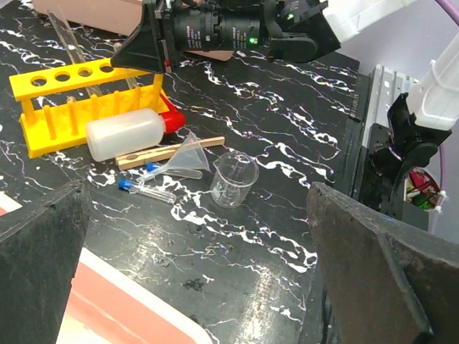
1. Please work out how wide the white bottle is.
55 mm.
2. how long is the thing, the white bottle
114 mm.
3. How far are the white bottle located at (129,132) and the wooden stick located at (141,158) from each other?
45 mm.
